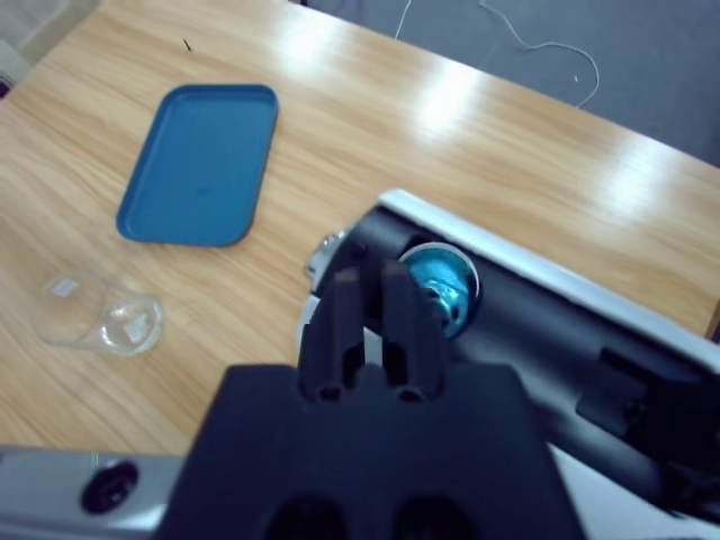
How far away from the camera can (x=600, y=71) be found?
4.502ft

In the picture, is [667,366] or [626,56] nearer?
[667,366]

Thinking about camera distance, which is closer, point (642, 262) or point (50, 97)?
point (642, 262)

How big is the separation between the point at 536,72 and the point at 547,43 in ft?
0.629

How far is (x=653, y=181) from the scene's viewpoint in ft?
1.220

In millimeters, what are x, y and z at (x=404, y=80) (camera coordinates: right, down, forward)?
(47, -277, 450)

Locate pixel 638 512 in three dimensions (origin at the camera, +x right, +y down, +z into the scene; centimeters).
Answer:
(8.7, 7.3, 10.4)

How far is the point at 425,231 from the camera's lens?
0.140 m

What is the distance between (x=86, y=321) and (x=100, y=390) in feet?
0.277

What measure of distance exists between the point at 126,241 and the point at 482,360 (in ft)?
1.477

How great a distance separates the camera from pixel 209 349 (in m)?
0.356

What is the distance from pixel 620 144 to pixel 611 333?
39.0cm

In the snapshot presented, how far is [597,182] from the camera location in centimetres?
37.7

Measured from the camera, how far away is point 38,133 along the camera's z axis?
0.481 meters

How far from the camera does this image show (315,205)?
1.312ft

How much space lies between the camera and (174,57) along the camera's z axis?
0.502 meters

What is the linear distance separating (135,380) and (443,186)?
402mm

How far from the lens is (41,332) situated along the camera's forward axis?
0.378 meters

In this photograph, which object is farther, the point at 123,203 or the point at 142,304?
the point at 123,203

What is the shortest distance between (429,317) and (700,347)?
0.113 metres

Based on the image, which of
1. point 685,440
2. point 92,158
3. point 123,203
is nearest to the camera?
point 685,440

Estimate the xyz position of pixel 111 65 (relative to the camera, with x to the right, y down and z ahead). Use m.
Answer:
(-0.404, -0.346, 0.511)

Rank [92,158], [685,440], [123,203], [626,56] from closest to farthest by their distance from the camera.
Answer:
1. [685,440]
2. [123,203]
3. [92,158]
4. [626,56]
